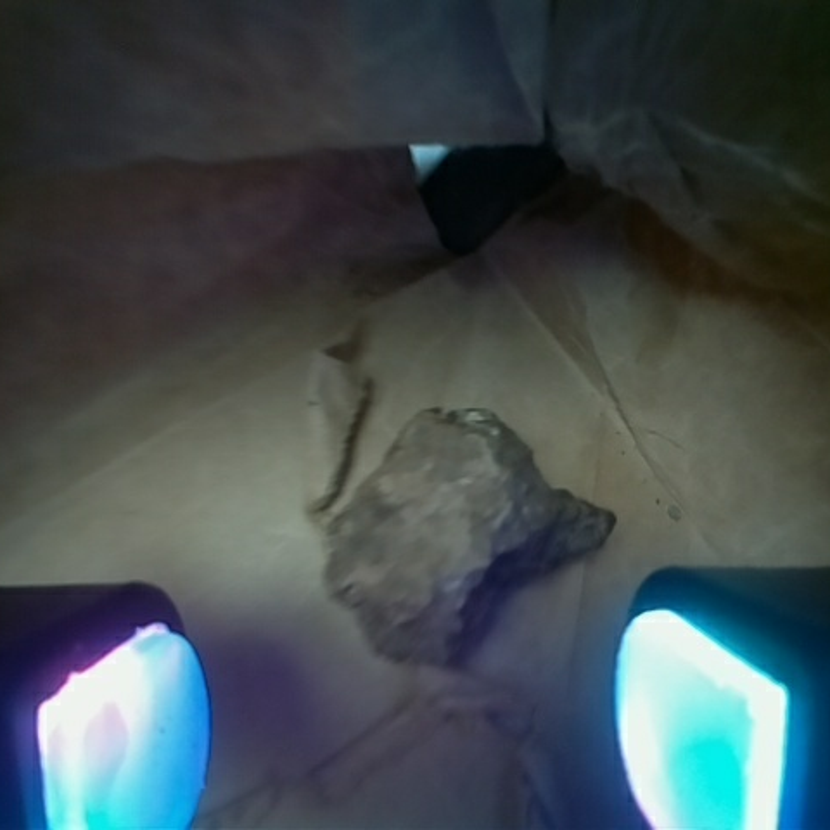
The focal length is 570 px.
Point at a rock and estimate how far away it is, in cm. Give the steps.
Pixel: (457, 519)
Edge pixels: (371, 642), (530, 453)
Size in the image = √((530 - 371)² + (642 - 453)²) = 247 px
Actual size ≈ 3.3 cm
Distance from the camera = focal length · actual size / size in the image = 570 · 3.3 / 247 = 7.6 cm
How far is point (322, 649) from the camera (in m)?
0.091
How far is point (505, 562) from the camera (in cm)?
7.2
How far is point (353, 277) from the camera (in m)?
0.110
